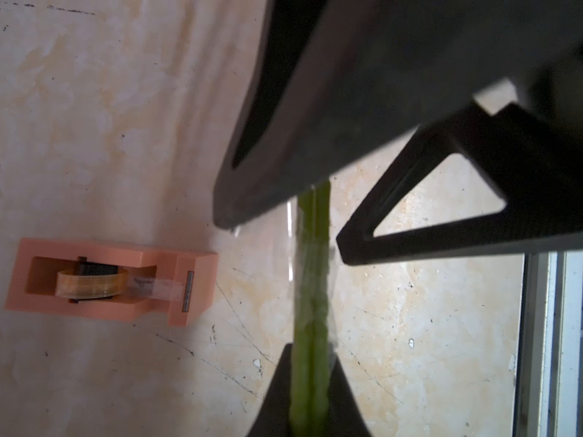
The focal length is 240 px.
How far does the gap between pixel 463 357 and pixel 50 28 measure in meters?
0.48

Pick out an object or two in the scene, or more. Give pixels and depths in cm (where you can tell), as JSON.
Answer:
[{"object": "long green stems", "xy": [311, 283]}, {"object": "orange tape dispenser", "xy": [113, 281], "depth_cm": 17.2}]

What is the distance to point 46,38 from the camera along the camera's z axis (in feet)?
0.79

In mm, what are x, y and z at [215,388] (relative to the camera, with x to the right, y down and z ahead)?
(-64, 137, 217)

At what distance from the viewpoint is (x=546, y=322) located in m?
0.22

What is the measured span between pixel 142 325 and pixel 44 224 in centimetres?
11.7

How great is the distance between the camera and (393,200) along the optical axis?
0.342 ft

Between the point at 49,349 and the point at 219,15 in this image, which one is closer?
the point at 49,349

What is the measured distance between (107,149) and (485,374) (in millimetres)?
401

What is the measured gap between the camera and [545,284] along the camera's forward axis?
226 millimetres

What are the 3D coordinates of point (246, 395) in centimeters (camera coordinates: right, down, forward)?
(-3.8, 14.3, 21.7)

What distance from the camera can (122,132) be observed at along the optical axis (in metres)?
0.23

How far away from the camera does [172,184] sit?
23.1 centimetres

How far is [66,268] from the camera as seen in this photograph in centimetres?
18.1

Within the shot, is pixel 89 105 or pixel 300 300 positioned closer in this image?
pixel 300 300

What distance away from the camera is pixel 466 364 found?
0.22 metres

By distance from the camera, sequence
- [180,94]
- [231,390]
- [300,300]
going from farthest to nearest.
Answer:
1. [180,94]
2. [231,390]
3. [300,300]

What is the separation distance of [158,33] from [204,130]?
0.10 meters
